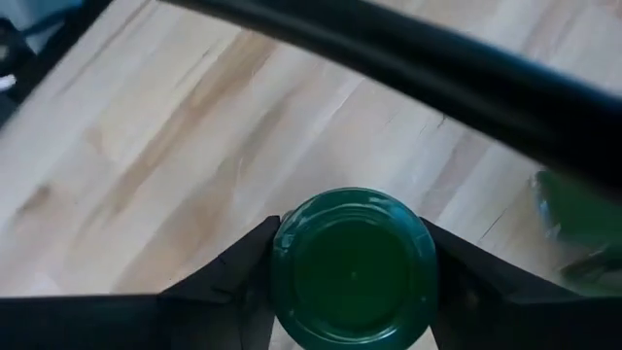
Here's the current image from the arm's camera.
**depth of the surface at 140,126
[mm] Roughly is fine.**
~211 mm.

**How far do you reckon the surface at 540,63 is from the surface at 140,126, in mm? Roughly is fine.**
~263 mm.

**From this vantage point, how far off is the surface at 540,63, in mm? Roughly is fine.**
~196 mm.

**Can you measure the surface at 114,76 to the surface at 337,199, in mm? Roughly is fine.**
~214 mm.

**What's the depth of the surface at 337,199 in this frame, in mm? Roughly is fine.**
~85 mm.

